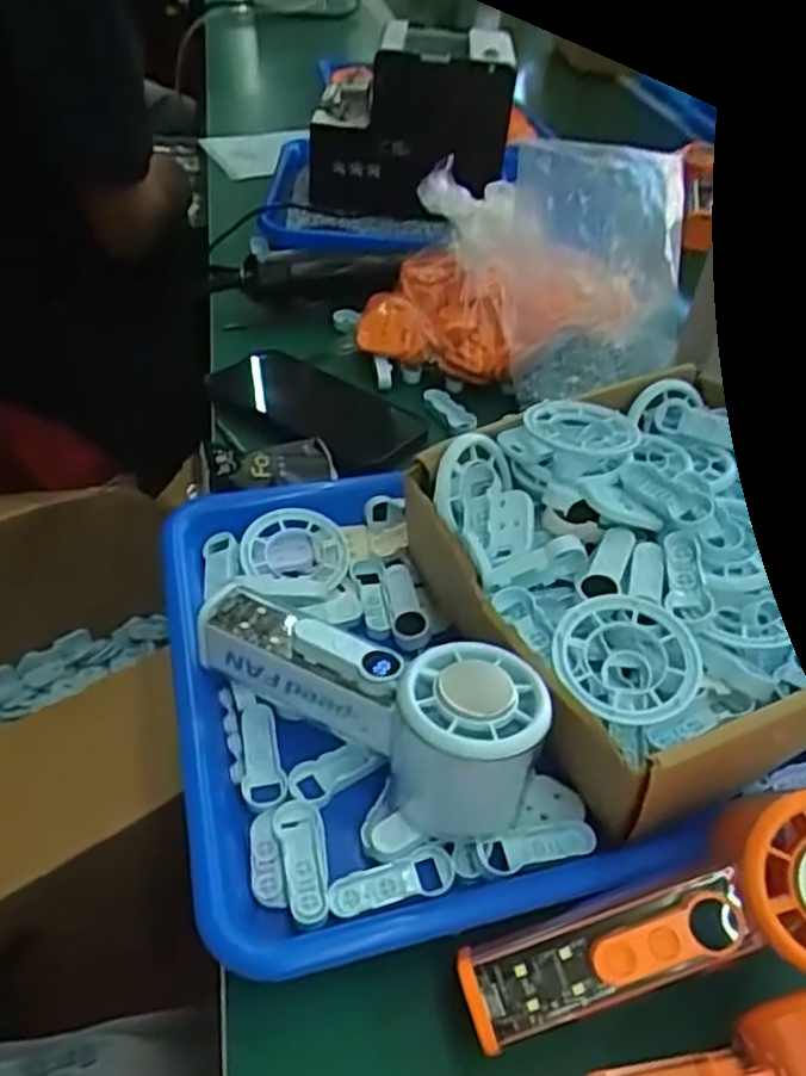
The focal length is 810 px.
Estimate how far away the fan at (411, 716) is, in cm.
33.8
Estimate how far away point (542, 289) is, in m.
0.488
